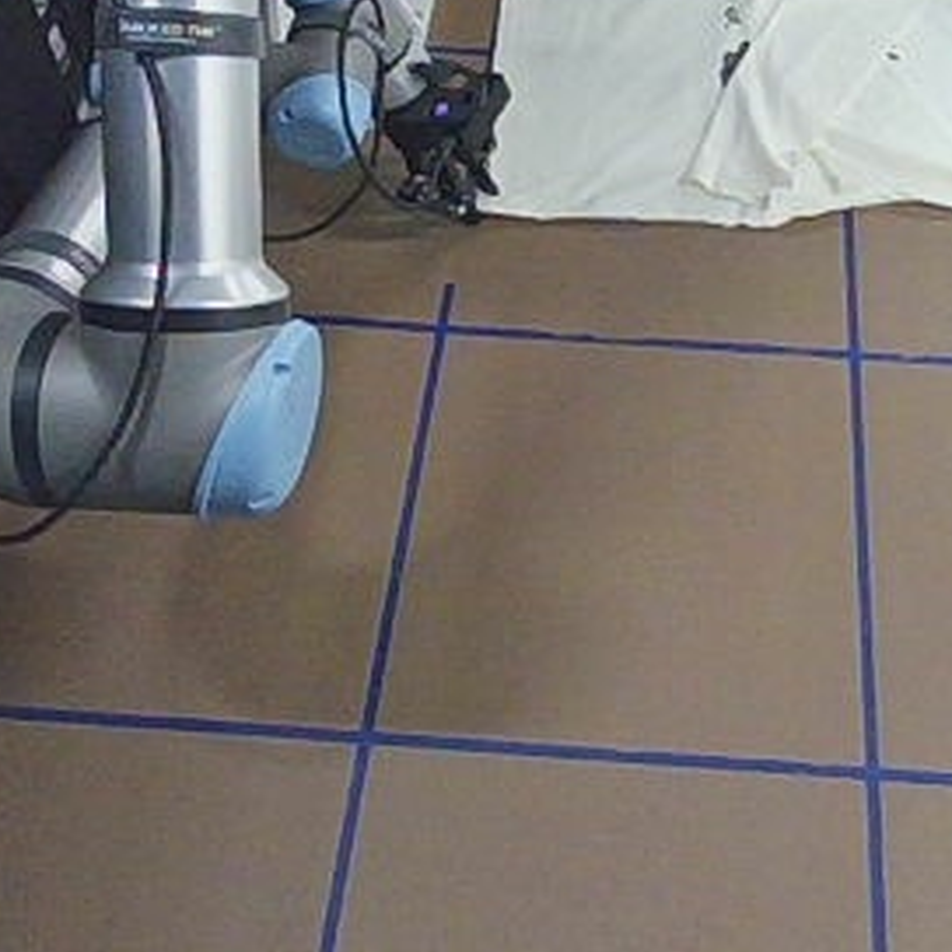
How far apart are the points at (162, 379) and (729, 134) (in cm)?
83.0
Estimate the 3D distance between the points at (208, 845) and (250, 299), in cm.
48.5
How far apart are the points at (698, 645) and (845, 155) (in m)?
0.583
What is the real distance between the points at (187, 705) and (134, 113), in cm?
53.7
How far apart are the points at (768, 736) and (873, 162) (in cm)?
63.3
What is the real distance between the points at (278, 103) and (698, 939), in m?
0.708
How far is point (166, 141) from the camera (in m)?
0.691
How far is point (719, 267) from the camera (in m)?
1.298
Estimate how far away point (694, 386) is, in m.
1.214
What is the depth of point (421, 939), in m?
0.936
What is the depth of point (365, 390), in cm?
120.9
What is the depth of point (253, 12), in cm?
71.0
